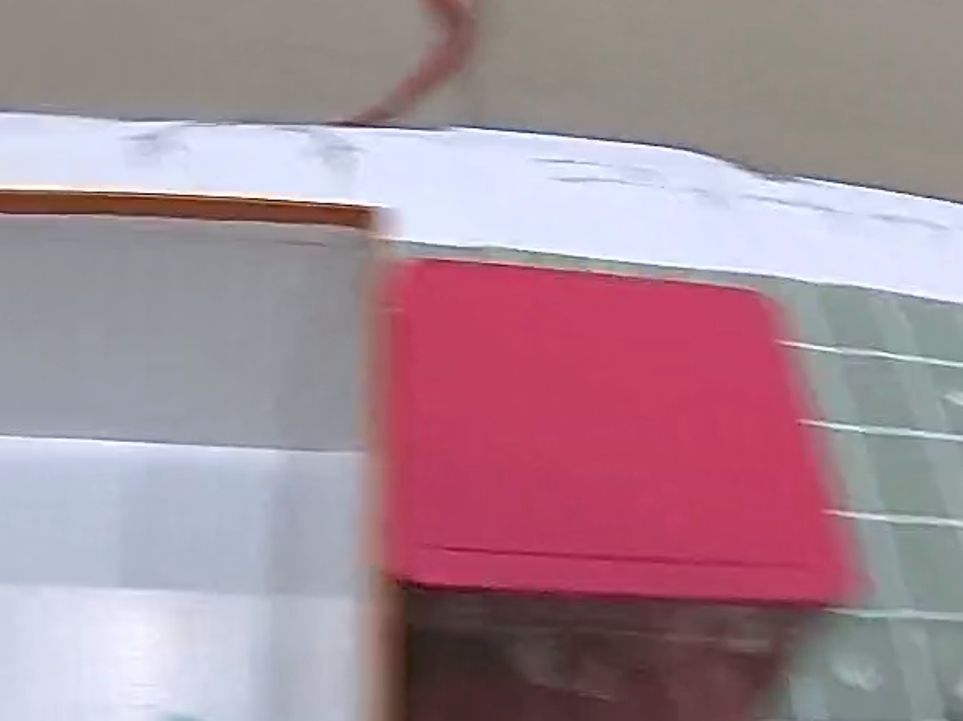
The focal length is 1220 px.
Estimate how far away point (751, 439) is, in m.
0.322
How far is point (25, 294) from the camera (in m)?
0.375
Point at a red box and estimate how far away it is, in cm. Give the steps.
Pixel: (611, 543)
Edges: (385, 533), (843, 536)
Size in the image = √((843 - 385)² + (536 - 533)²) = 458 px
Physical size ≈ 11.6 cm
Distance = focal length × physical size / size in the image = 1220 × 11.6 / 458 = 30.9 cm
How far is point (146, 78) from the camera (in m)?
0.607
